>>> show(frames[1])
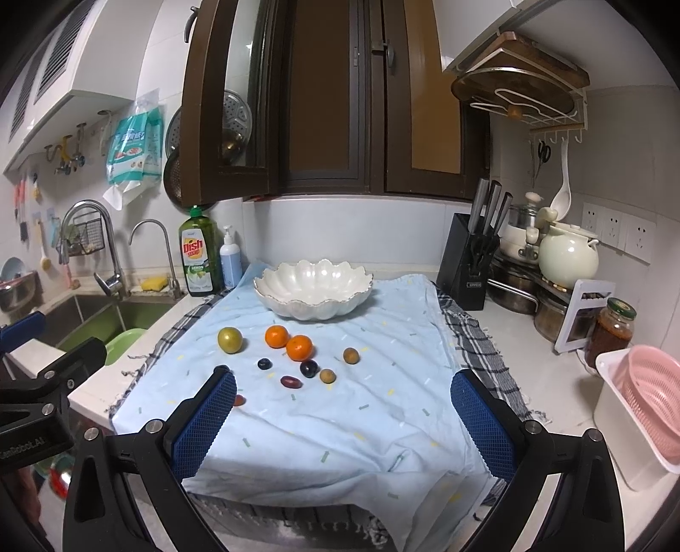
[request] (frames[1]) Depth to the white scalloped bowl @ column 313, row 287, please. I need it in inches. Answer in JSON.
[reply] {"value_in": 28.1}
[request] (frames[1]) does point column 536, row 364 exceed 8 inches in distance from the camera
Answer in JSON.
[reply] {"value": true}
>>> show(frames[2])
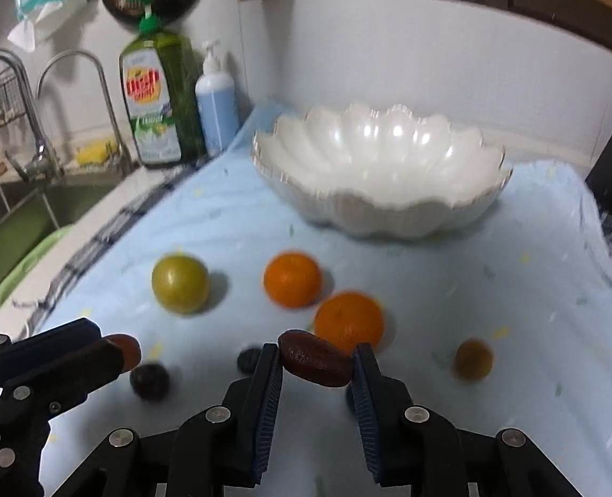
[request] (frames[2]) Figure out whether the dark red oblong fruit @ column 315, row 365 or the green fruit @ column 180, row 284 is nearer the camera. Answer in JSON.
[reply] {"value": "dark red oblong fruit"}
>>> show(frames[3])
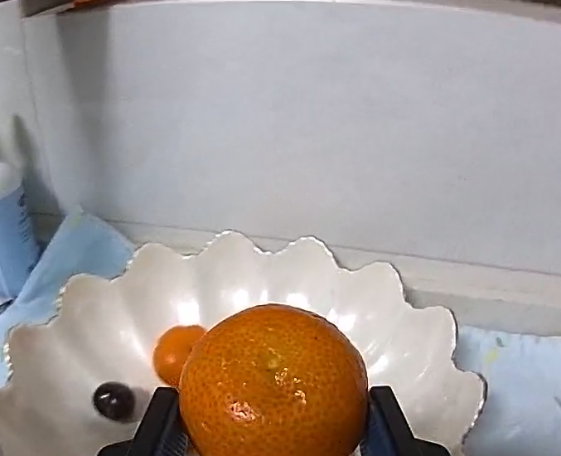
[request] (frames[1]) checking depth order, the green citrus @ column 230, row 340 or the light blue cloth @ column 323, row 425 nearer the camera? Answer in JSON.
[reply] {"value": "light blue cloth"}
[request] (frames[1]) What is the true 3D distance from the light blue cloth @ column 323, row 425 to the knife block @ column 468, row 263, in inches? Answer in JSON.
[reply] {"value_in": 19.2}
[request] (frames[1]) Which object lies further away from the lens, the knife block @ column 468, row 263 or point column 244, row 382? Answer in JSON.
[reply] {"value": "knife block @ column 468, row 263"}
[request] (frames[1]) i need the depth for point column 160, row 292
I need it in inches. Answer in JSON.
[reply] {"value_in": 28.5}
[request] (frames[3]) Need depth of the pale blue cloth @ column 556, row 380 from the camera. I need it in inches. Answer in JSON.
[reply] {"value_in": 12.6}
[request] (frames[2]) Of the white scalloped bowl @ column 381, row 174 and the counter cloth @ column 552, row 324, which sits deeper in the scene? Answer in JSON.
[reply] {"value": "white scalloped bowl"}
